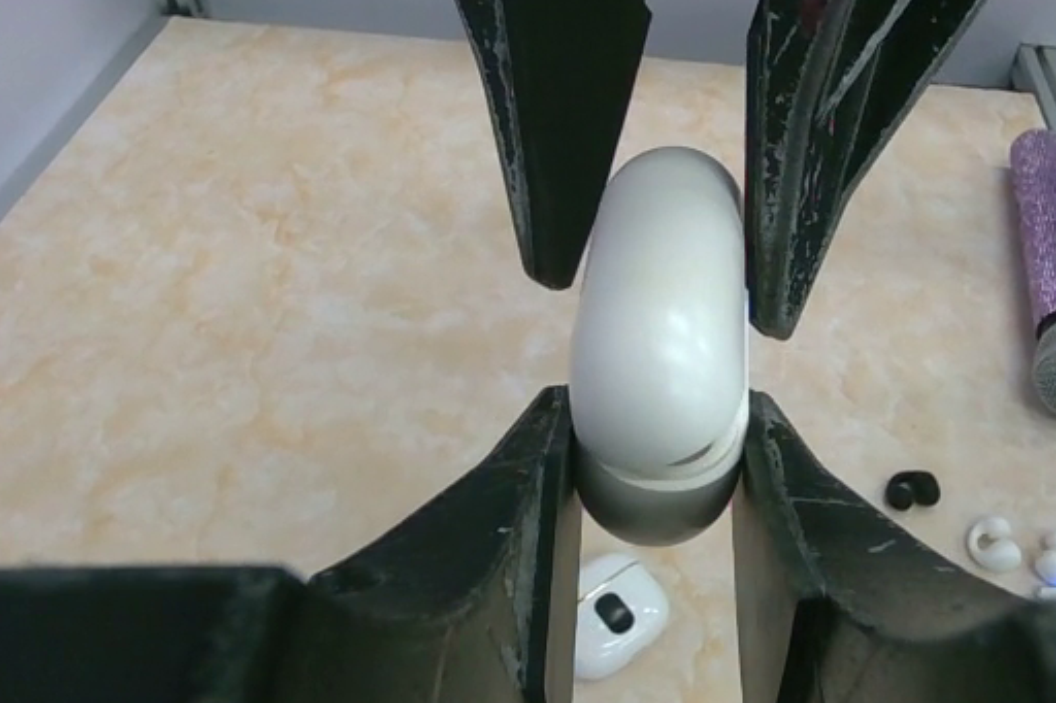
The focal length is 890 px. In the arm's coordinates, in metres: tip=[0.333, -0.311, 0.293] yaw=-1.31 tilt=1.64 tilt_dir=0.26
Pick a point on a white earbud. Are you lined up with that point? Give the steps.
White earbud: pixel (997, 553)
Where the gripper would land if lowered straight down: (655, 416)
Offset right in the image ≈ 0.170 m
Offset up in the image ≈ 0.124 m, ignoring height (the point only appears below the landing spot because of the viewpoint)
Image right, in the arm's axes = (cos(yaw), sin(yaw)) = (cos(-1.31), sin(-1.31)) = (0.258, -0.966)
Image up, in the arm's axes = (-sin(yaw), cos(yaw)) = (0.966, 0.258)
Move = offset right × image right + offset up × image up = 0.170 × (0.258, -0.966) + 0.124 × (0.966, 0.258) = (0.164, -0.132) m
New position = tip + move = (0.333, -0.311) + (0.164, -0.132) = (0.497, -0.443) m
Length of the move = √(0.164² + (-0.132)²) = 0.211 m
Lined up (within 0.02 m)? 0.211 ≥ 0.02, so no
